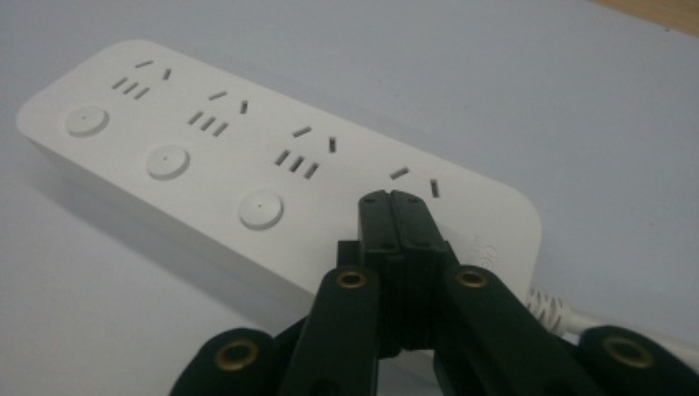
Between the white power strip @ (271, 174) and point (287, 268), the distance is 1.5 inches.
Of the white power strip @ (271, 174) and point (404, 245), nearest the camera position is point (404, 245).
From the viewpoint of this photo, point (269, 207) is 4.8 inches away.
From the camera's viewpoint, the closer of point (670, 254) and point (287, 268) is point (287, 268).
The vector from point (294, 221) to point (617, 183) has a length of 6.1 inches.
